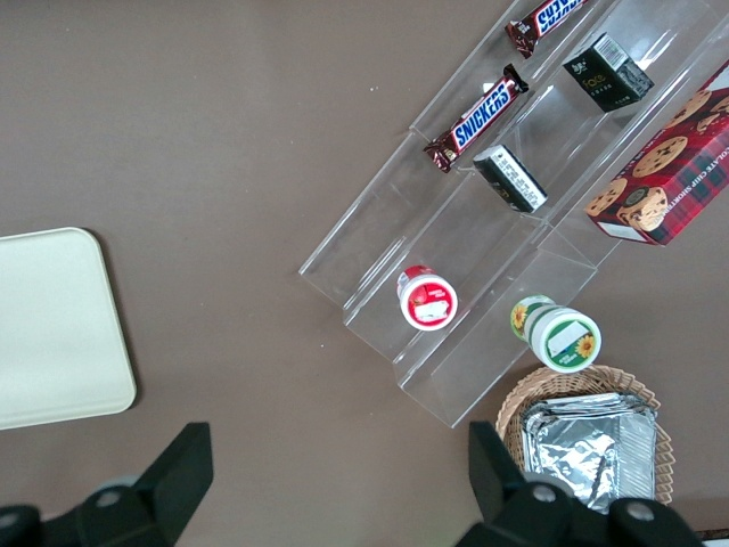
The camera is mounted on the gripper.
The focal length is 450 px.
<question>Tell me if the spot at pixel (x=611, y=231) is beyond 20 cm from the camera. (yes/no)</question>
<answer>yes</answer>
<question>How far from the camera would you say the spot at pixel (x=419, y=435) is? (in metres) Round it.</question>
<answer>Estimated at 0.65 m.</answer>
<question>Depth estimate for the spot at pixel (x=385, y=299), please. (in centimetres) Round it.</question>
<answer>Somewhere near 59 cm.</answer>
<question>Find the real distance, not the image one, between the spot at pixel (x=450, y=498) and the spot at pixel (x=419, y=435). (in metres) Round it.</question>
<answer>I get 0.11 m.</answer>
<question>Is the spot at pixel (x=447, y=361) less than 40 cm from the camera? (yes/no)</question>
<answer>no</answer>
